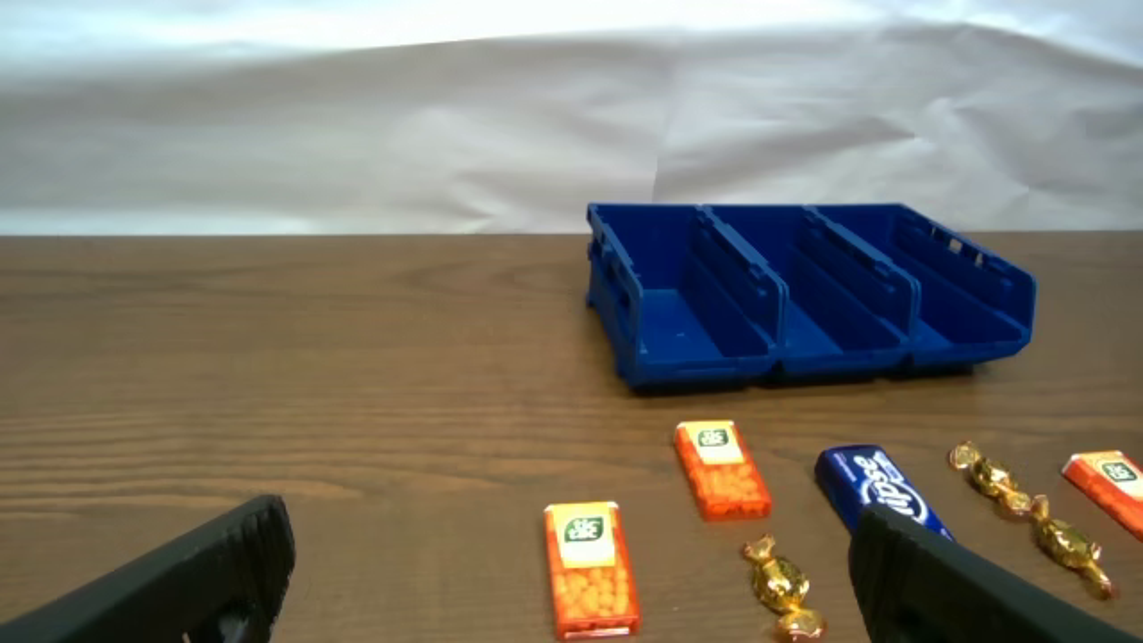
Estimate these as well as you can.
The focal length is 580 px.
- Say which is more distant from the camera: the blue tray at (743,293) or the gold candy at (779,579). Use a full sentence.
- Comparing the blue tray at (743,293) with the gold candy at (779,579), the object at greater depth is the blue tray.
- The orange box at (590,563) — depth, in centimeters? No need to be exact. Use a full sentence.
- In camera coordinates, the orange box at (590,563) has a depth of 27 centimeters.
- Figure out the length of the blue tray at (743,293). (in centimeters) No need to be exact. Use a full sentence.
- A ruler laid along the blue tray at (743,293) would read about 32 centimeters.
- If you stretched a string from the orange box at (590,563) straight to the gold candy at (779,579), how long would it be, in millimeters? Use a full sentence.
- The actual distance between the orange box at (590,563) and the gold candy at (779,579) is close to 91 millimeters.
